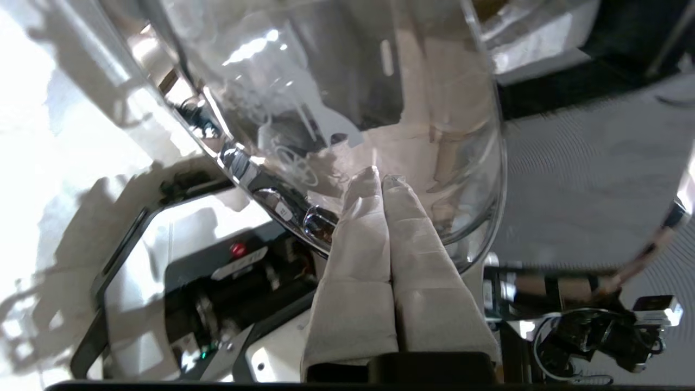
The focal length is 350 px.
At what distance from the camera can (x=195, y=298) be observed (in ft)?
2.33

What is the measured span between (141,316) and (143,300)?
30mm

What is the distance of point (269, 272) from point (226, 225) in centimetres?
19.2

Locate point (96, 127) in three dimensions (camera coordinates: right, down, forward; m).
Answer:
(-0.505, -0.147, 0.707)

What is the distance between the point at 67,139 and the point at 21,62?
140 millimetres

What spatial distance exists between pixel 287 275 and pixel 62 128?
0.53 meters

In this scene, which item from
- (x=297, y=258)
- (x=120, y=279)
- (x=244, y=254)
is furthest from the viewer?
(x=297, y=258)

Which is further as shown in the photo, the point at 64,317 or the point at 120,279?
the point at 64,317

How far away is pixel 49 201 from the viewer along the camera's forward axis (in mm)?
679

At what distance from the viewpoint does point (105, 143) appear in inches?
28.38

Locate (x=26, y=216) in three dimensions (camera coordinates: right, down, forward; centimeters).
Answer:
(-60.2, 2.8, 66.1)

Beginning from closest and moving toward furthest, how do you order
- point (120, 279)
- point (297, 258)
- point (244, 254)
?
point (120, 279) < point (244, 254) < point (297, 258)

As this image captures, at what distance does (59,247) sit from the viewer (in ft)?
2.30

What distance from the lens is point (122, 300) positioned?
57.4 centimetres

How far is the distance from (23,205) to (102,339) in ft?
1.01

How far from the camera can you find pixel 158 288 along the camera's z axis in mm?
604

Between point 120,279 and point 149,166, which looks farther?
point 149,166

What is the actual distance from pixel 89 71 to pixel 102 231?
1.058 feet

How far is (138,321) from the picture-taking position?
59.6 centimetres

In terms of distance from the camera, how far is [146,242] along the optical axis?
0.58 m

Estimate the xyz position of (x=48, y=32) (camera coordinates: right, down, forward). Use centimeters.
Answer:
(-54.0, -30.3, 63.7)

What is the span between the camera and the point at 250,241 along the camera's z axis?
2.267 ft

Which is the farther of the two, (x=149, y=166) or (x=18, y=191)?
(x=149, y=166)
